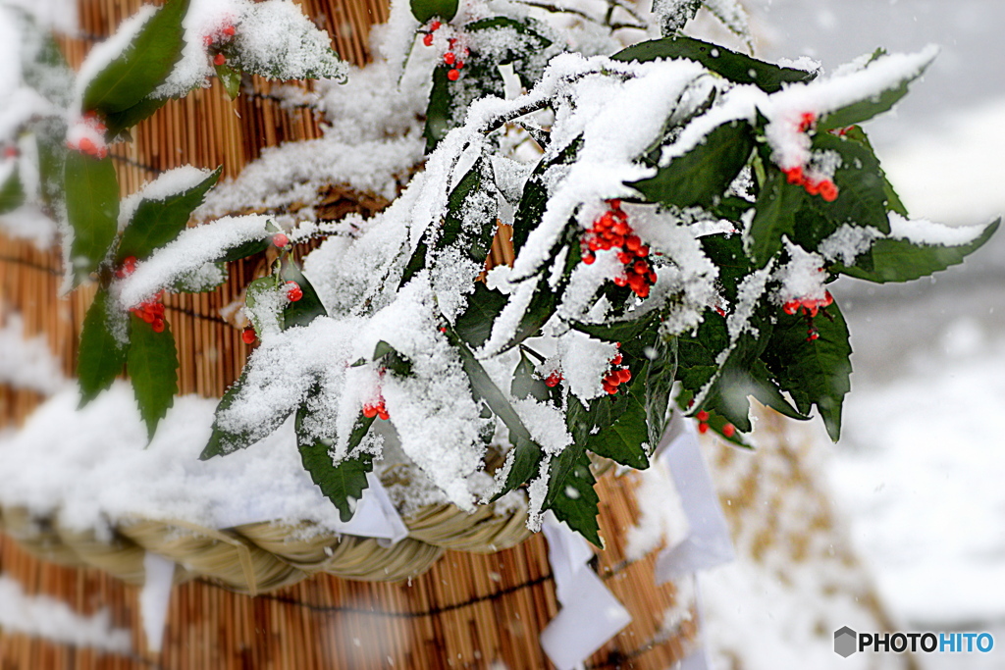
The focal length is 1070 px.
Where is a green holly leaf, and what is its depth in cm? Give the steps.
Pixel: (717, 62)
Edge pixels: (617, 52), (810, 80)
Apparent size = sqrt((810 - 617)^2 + (80 - 52)^2) = 195 px
Physical size ≈ 11.6 cm
Distance from the camera = focal length * physical size / apparent size = 1070 * 11.6 / 195 = 63.7 cm
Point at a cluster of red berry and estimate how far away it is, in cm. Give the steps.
Pixel: (628, 245)
Edge pixels: (600, 215), (648, 294)
Apparent size = sqrt((648 - 600)^2 + (294 - 215)^2) = 92 px
Physical size ≈ 5.3 cm
Distance from the camera = focal length * physical size / apparent size = 1070 * 5.3 / 92 = 61.6 cm
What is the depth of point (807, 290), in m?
0.683
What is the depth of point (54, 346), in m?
0.938
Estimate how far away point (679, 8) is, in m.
0.809
